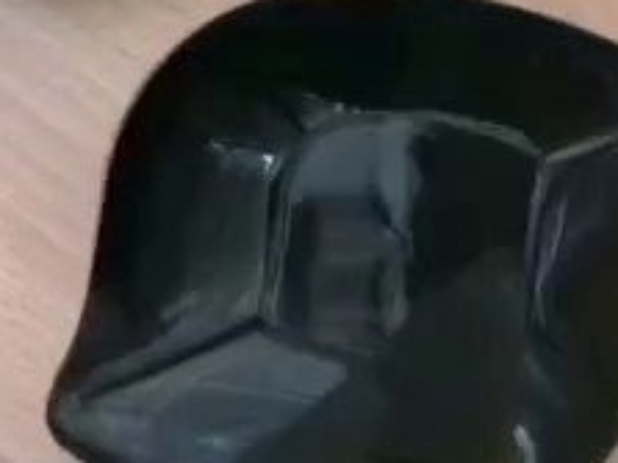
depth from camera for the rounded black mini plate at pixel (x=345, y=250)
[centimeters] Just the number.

14.5

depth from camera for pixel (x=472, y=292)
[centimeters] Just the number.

8.9

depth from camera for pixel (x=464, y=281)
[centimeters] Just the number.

9.2

